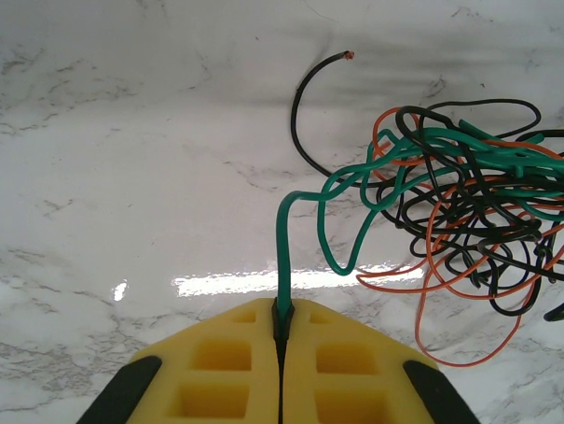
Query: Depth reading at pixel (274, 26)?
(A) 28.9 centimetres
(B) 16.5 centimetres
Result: B
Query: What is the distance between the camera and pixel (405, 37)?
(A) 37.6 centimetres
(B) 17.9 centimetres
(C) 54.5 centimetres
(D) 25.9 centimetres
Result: B
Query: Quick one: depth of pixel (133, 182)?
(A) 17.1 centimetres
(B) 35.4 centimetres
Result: A
